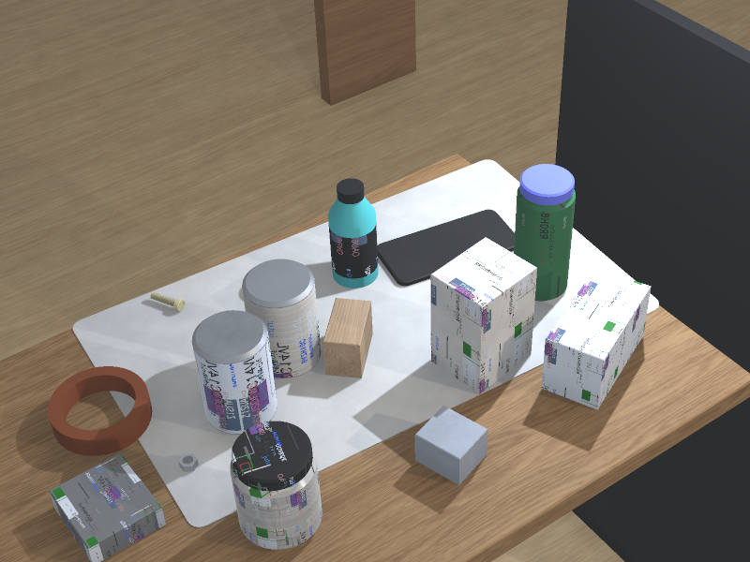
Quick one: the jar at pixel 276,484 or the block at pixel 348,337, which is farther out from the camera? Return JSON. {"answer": "block"}
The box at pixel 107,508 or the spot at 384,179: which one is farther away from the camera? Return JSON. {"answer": "spot at 384,179"}
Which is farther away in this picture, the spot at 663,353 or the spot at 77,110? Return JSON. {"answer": "spot at 77,110"}
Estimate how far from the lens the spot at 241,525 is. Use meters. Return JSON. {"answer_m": 1.1}
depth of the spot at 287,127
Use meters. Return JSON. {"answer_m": 3.0}
